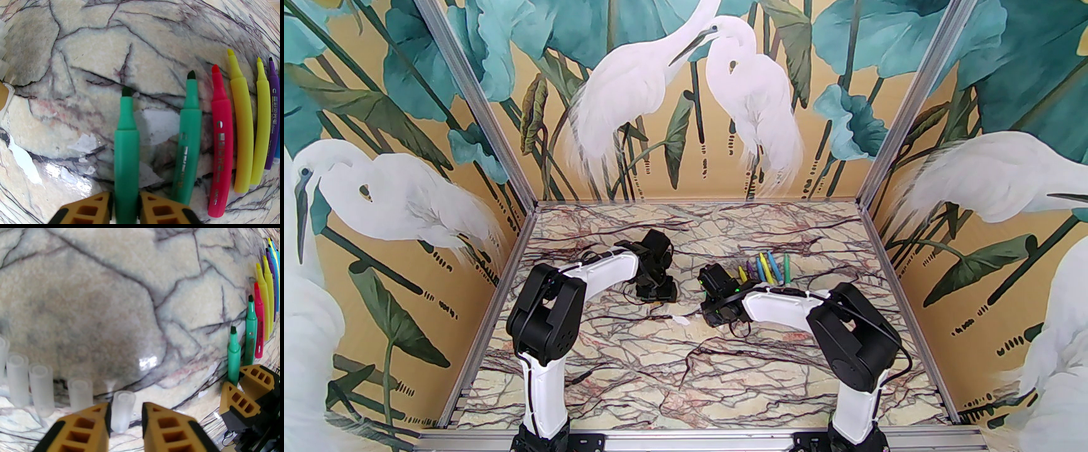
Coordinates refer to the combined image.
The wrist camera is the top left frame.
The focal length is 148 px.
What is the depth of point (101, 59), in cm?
10.0
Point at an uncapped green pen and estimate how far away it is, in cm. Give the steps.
Location: (127, 153)
Endpoints: (114, 155), (139, 155)
Span in the image = 139 - 114 = 25 px
True span ≈ 1.4 cm
Distance = focal length × true span / span in the image = 148 × 1.4 / 25 = 8.3 cm
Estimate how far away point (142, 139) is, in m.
0.10
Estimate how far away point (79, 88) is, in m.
0.10
